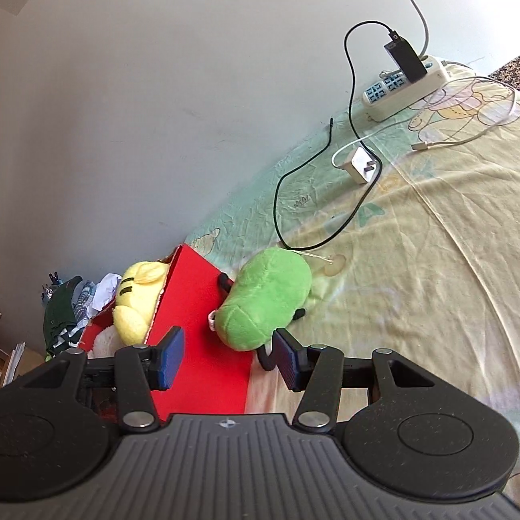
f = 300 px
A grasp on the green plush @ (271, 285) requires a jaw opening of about 7 centimetres.
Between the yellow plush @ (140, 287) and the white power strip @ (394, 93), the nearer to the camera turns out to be the yellow plush.
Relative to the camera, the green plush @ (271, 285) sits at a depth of 27 centimetres.
